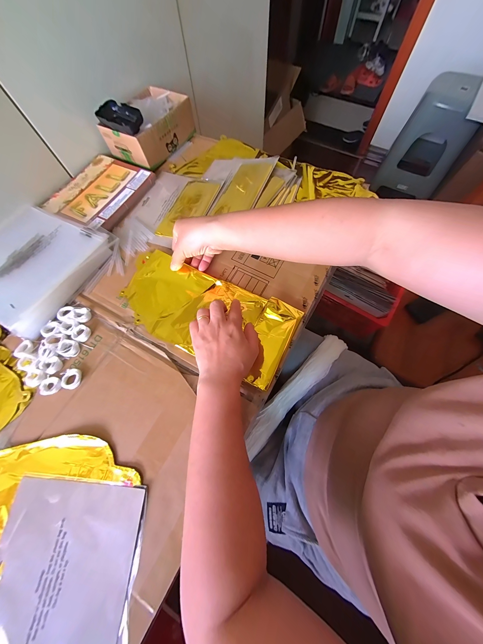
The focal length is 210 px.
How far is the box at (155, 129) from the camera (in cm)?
49.8
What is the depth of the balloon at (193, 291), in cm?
36.3
